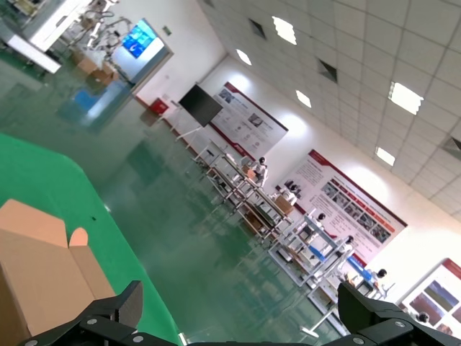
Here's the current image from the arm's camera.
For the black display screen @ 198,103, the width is 696 mm.
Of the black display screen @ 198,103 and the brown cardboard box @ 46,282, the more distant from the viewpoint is the black display screen.
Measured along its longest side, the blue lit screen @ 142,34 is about 878 mm.
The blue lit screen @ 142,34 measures 575 mm across.
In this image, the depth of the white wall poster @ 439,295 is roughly 5194 mm.
